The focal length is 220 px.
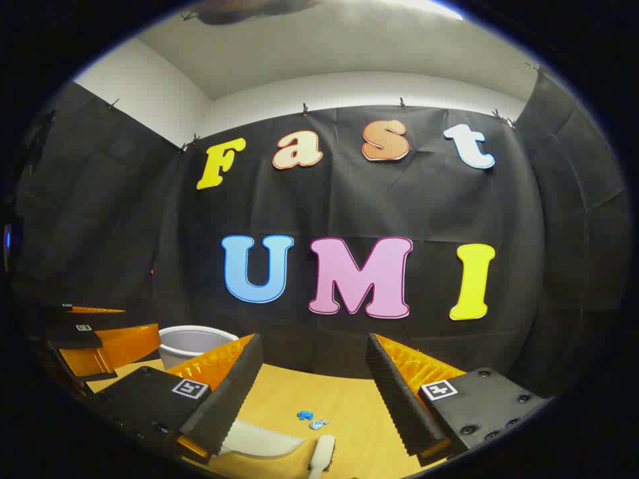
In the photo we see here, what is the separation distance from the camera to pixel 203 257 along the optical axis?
0.793 m

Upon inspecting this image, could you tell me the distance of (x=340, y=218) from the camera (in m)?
0.700

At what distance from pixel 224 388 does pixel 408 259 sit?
64.2 cm

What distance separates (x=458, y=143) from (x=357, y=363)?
1.062 metres

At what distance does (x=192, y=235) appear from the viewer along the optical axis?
32.61 inches

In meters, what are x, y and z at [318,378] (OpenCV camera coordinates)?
(0.001, 0.561, 0.608)

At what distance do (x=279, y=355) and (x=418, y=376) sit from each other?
0.747 metres

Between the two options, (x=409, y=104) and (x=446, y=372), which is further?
(x=409, y=104)

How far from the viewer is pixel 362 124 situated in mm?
792

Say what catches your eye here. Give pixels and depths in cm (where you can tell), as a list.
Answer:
- dustpan (259, 440)
- bin (194, 340): 48.0 cm
- white broom (321, 455)
- trash (316, 423)

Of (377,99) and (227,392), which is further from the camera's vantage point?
(377,99)

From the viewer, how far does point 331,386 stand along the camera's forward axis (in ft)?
1.793

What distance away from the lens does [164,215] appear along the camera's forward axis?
0.832 m

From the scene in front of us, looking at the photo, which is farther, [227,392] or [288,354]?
[288,354]

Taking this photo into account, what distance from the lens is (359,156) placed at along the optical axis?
0.750 m

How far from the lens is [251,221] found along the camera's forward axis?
771 mm

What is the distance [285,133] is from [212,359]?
3.240 ft

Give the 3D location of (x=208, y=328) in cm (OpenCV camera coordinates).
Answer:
(-32.3, 29.6, 51.0)
